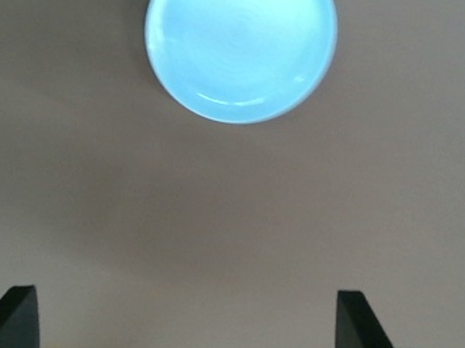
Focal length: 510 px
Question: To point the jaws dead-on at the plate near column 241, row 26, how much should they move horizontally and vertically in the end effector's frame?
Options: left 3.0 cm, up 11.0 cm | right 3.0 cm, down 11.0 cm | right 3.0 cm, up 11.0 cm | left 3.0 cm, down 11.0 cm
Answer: right 3.0 cm, up 11.0 cm

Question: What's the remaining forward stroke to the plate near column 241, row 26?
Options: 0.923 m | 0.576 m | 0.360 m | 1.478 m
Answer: 0.360 m

